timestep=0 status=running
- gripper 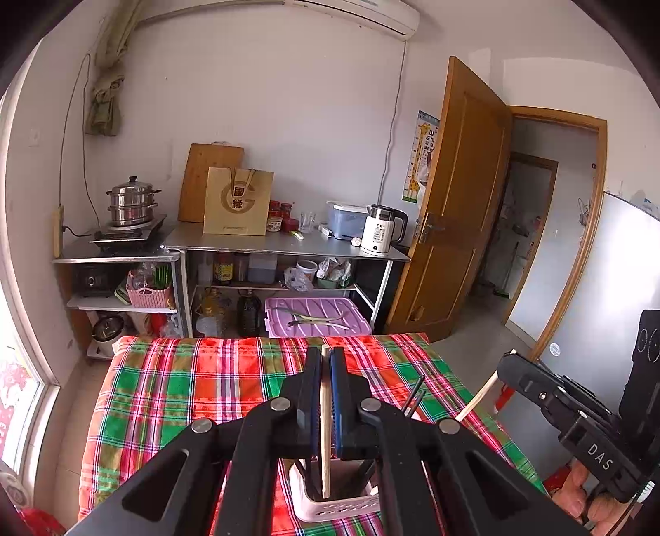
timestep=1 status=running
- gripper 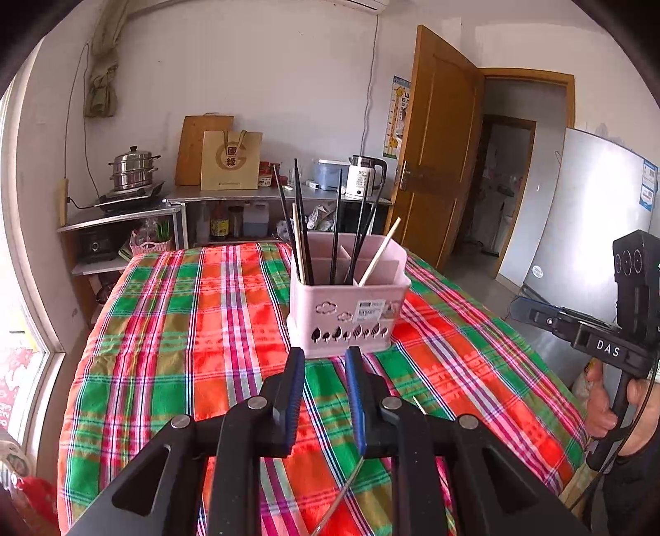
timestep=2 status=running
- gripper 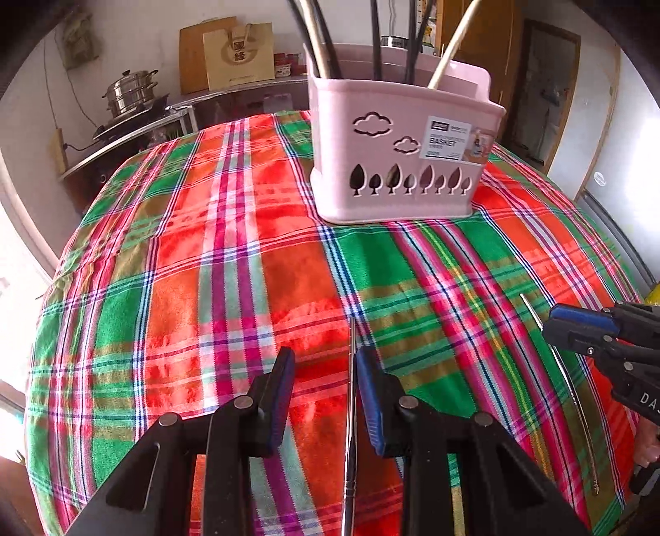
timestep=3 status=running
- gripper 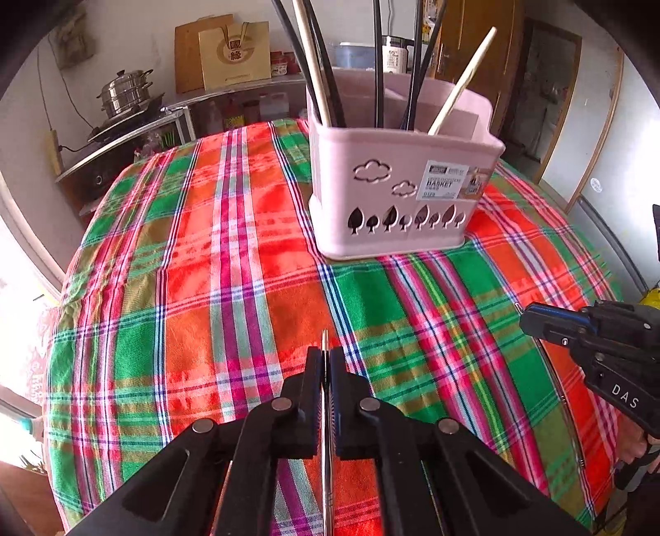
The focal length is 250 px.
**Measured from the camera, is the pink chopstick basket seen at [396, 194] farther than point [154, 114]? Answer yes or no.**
No

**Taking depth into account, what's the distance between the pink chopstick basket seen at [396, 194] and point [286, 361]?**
0.4 ft

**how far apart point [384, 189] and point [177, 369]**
0.6 ft

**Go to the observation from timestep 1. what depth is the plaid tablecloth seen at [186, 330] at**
1.1 ft

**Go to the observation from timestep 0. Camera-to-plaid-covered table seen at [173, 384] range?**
1.2 ft

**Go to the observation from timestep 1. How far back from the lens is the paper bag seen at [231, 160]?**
3.6 ft

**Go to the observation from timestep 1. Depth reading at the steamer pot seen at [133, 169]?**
2.9 ft

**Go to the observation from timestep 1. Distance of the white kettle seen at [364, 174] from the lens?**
4.0 ft

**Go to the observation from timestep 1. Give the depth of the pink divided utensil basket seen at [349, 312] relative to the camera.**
1.0 ft

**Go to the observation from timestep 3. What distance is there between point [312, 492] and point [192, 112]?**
3.9 ft

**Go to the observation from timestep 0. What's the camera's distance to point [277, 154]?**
4.2 ft

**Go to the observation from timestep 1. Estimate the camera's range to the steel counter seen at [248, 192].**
3.8 ft

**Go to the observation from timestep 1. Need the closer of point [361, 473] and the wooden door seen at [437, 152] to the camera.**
Point [361, 473]

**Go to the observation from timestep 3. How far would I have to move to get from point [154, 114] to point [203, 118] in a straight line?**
1.0 ft

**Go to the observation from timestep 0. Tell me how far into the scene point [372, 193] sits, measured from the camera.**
5.1 ft

